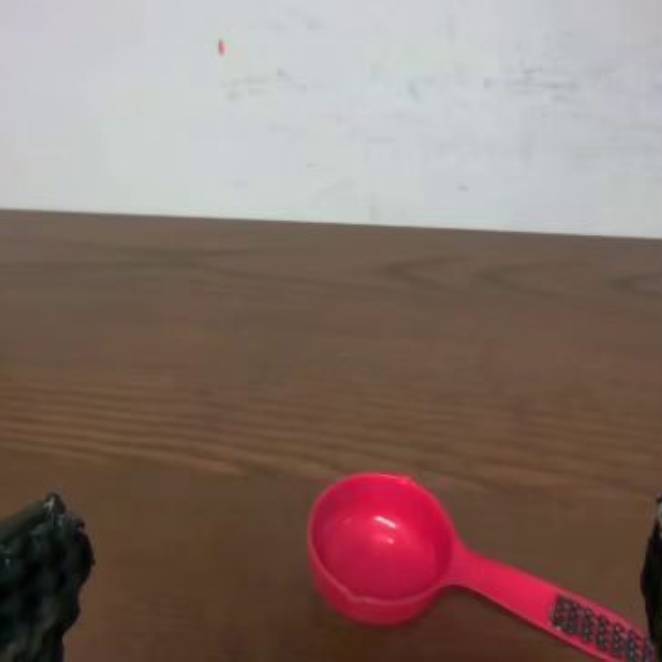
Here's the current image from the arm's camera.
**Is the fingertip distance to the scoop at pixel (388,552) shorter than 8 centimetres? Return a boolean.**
false

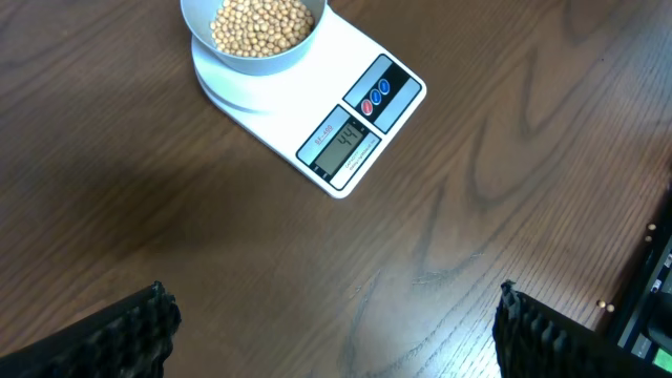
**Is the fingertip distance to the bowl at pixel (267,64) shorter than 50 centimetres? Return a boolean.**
true

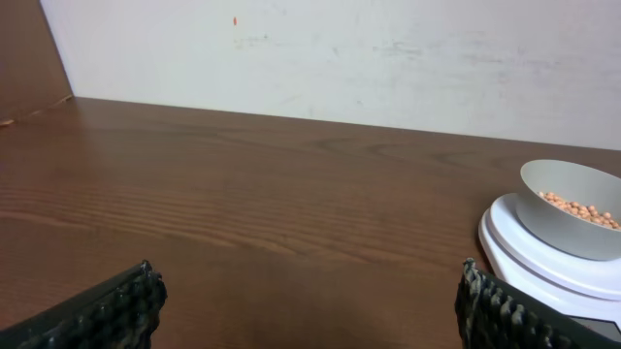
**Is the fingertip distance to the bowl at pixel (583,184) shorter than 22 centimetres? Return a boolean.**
false

